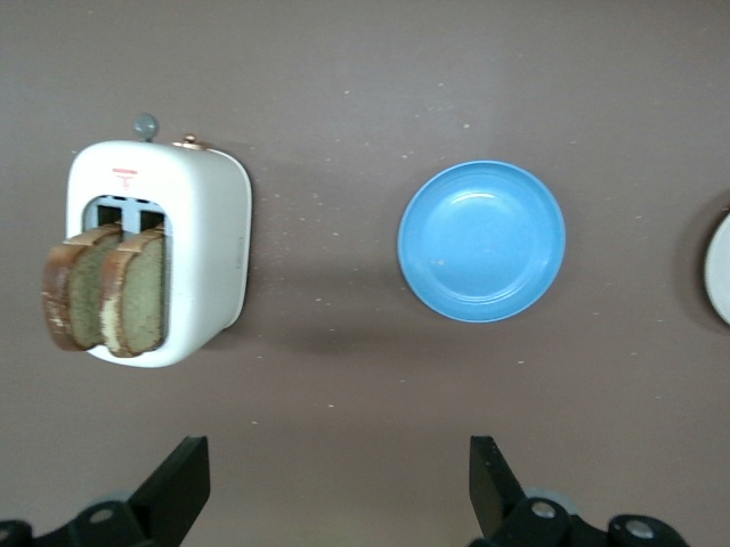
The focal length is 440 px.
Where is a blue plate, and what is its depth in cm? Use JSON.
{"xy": [483, 230], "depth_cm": 54.9}
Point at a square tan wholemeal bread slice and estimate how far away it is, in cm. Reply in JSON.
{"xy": [72, 274], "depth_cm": 36.0}
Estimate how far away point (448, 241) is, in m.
0.554
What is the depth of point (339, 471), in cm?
63.9
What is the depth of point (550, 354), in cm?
58.7
